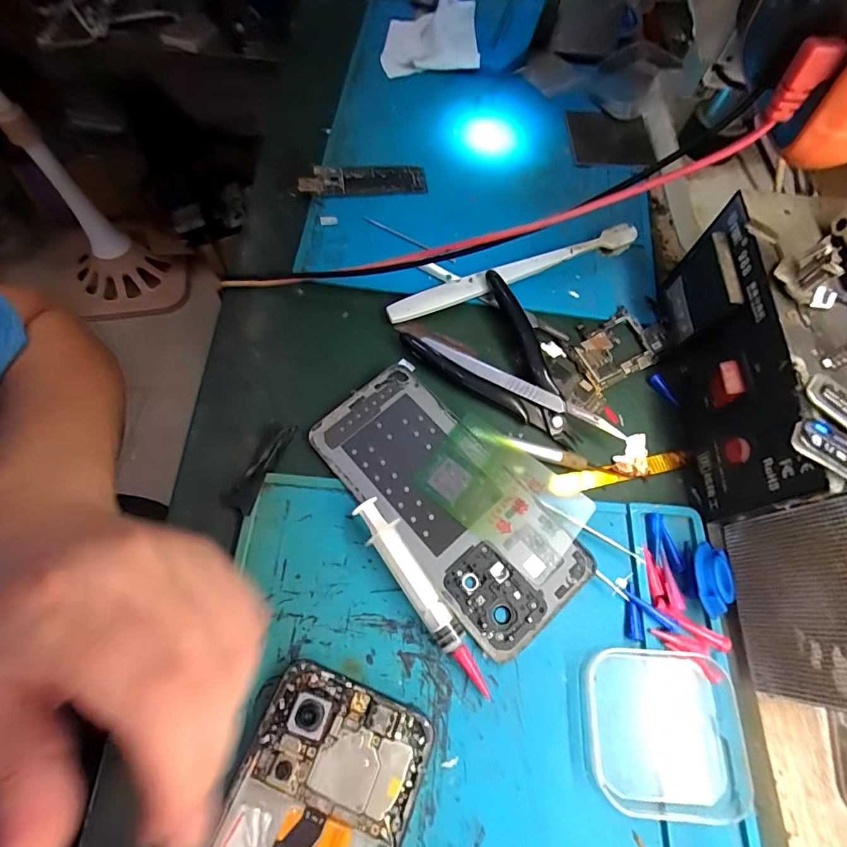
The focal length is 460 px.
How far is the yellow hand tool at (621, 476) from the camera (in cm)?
26.3
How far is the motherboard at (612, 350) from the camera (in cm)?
29.7
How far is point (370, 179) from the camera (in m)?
0.328
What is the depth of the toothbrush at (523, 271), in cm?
30.7
